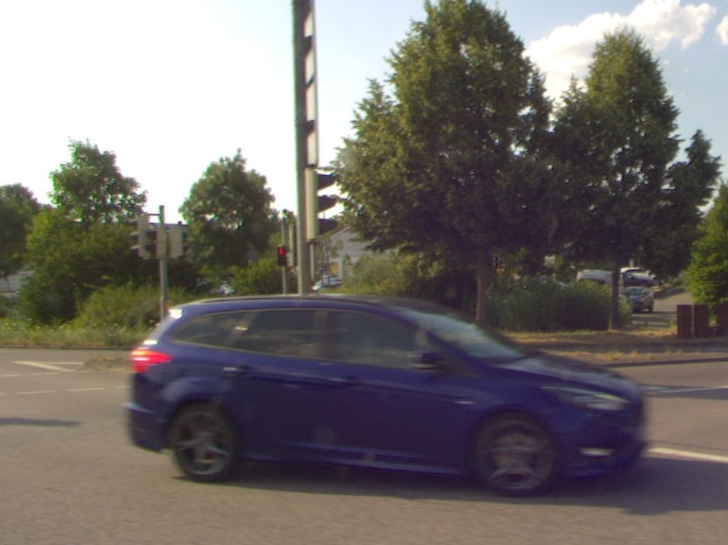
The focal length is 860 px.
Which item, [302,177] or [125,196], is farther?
[125,196]

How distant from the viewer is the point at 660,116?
83.3 ft

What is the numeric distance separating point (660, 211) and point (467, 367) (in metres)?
20.4

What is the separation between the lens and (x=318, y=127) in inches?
593

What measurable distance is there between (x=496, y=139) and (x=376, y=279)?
8.99 m

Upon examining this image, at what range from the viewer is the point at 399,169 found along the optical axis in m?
23.9

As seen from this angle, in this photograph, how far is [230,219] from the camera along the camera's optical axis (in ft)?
156

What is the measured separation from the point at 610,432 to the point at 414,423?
152cm

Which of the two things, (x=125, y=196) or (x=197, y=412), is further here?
(x=125, y=196)

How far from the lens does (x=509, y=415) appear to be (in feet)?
20.3

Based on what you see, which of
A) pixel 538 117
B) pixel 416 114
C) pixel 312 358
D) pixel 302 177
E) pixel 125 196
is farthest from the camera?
pixel 125 196

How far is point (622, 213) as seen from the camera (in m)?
23.9

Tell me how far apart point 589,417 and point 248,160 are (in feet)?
142

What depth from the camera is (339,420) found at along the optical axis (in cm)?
679

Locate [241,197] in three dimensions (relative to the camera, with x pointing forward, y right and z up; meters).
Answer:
(49.08, -6.37, 3.92)

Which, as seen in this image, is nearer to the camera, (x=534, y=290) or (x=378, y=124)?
(x=378, y=124)

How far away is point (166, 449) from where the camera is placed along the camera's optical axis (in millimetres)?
7495

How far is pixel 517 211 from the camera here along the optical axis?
23.2m

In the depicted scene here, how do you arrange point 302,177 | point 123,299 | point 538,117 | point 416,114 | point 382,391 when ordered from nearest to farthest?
point 382,391, point 302,177, point 416,114, point 538,117, point 123,299

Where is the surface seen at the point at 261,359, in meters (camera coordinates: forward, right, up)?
(7.17, -0.79, -0.68)

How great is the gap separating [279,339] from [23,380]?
1085 centimetres

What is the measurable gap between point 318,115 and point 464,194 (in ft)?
30.6

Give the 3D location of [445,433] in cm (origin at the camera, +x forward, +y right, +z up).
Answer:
(642, 62, -117)
